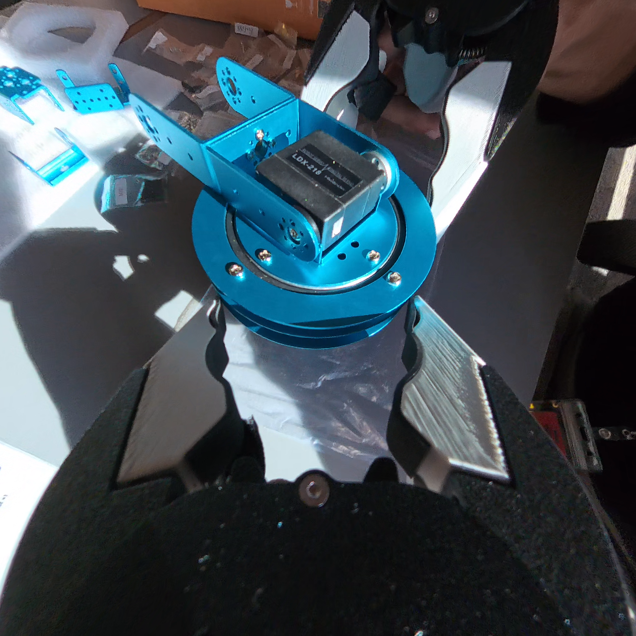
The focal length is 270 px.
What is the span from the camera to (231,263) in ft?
0.396

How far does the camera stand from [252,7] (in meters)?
0.336

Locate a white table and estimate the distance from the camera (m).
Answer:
[41,213], 0.242 m

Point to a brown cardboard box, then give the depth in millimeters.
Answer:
(240, 17), 348 millimeters

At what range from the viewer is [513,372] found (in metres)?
0.211

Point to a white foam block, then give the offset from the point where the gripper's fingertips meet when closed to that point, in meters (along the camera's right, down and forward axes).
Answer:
(58,34), offset (-0.324, -0.339, 0.181)

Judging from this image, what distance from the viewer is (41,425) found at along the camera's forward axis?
185 mm

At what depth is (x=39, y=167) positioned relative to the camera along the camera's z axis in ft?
0.847

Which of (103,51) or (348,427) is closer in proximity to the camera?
(348,427)

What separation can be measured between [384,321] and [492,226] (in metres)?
0.206

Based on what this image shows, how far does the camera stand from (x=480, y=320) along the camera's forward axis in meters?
0.225

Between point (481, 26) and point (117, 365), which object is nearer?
point (481, 26)

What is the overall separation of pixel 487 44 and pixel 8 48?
485mm

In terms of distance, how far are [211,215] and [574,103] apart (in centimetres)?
43.2

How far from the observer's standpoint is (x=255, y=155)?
0.441 feet

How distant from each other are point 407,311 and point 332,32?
15.9 centimetres

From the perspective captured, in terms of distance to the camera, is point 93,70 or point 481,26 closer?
point 481,26

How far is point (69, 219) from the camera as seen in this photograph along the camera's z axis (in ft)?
0.798

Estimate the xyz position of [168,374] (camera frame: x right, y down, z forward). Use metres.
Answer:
(-0.046, 0.017, 0.083)

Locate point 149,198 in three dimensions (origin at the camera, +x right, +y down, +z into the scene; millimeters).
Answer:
(-160, -113, 253)
